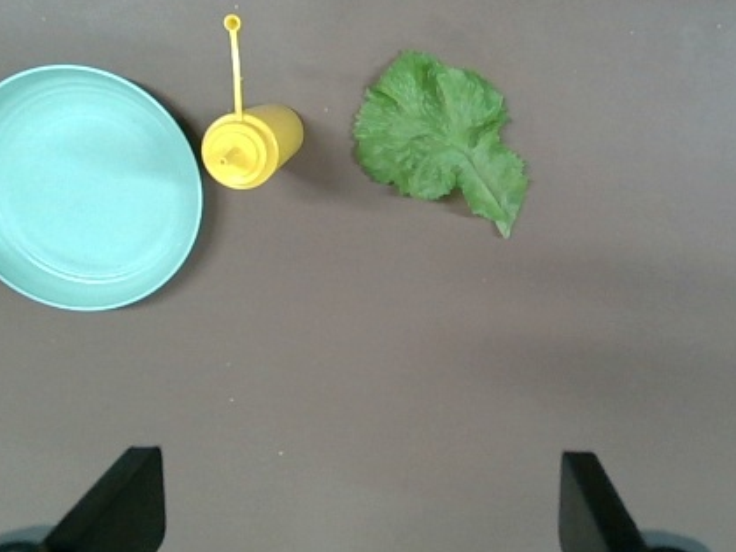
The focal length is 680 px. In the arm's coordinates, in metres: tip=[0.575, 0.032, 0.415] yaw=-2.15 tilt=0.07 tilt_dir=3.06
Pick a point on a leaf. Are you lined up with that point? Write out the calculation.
Leaf: pixel (430, 121)
Where the gripper would land: (378, 206)
Error right in the picture: about 0.042 m
Error up in the picture: about 0.071 m
Picture right, in the arm's axes = (cos(yaw), sin(yaw)) = (cos(-2.15), sin(-2.15)) = (-0.547, -0.837)
Picture up, in the arm's axes = (-sin(yaw), cos(yaw)) = (0.837, -0.547)
Move = error right * picture right + error up * picture up = 0.042 * (-0.547, -0.837) + 0.071 * (0.837, -0.547) = (0.036, -0.074) m
Goal = tip + move = (0.575, 0.032) + (0.036, -0.074) = (0.611, -0.042) m
Length of the move = sqrt(0.036^2 + (-0.074)^2) = 0.082 m
Lined up (within 0.02 m)? 0.082 >= 0.02, so no
